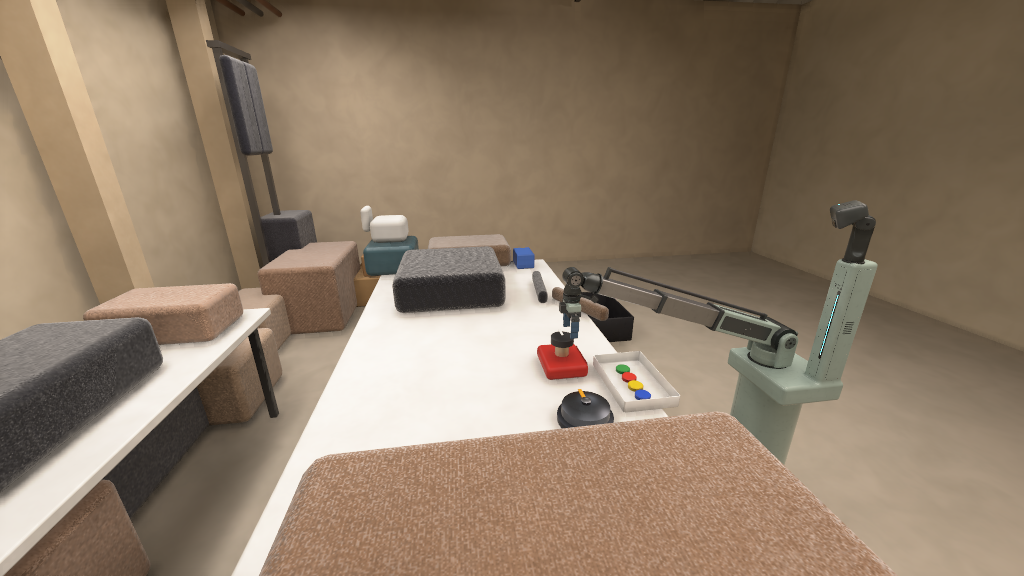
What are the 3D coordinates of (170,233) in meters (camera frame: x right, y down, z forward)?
(-3.185, -0.508, 3.710)

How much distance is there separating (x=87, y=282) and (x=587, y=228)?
5.466 meters

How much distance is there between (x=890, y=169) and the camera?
179.31 inches

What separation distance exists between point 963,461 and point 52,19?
6.003m

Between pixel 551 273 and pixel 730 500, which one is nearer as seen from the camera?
pixel 730 500

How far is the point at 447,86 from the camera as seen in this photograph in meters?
5.245

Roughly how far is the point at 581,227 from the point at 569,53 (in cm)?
238.2

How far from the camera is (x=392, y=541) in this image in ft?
1.958

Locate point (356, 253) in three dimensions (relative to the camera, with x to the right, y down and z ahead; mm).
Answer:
(-1854, -411, 4744)

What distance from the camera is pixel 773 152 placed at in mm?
6184

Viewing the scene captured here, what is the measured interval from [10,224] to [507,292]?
9.850 feet

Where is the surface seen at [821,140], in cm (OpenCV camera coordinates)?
(418.2, -199.3, 537.6)

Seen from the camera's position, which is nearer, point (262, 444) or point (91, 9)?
point (262, 444)

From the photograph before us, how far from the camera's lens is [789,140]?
5.880 meters

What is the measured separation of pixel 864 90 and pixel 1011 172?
1822 millimetres

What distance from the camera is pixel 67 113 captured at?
242.3cm

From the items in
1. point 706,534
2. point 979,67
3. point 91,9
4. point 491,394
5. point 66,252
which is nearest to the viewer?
point 706,534

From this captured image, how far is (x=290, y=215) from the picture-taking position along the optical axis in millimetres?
4450

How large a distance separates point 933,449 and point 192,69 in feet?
21.980

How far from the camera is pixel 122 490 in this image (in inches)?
78.27

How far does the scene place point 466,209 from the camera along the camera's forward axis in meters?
5.833

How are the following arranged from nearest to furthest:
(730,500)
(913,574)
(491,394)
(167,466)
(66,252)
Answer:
(730,500), (491,394), (913,574), (167,466), (66,252)
